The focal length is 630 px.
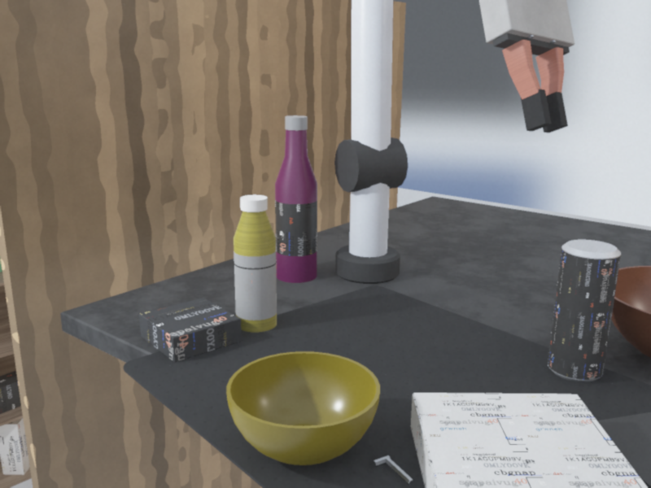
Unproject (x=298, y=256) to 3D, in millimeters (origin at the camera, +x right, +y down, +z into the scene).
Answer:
(-38, 18, 891)

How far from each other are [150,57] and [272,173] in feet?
1.095

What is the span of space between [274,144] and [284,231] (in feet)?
1.144

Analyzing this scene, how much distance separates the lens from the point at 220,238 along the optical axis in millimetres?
1124

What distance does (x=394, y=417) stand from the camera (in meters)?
0.560

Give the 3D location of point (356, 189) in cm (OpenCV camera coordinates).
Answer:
(4.3, -7.5, 87.7)

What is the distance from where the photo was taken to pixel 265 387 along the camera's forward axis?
0.550m

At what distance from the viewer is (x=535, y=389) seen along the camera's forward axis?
2.006ft

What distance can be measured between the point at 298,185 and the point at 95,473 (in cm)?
57.0

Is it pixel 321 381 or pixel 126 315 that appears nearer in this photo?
pixel 321 381

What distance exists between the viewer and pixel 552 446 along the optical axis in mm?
465

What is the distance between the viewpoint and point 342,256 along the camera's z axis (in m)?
0.912

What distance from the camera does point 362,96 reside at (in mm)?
850

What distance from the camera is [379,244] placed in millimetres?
906

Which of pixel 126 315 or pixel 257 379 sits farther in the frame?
pixel 126 315

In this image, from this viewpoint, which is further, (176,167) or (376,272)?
(176,167)

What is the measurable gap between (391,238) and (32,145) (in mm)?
597
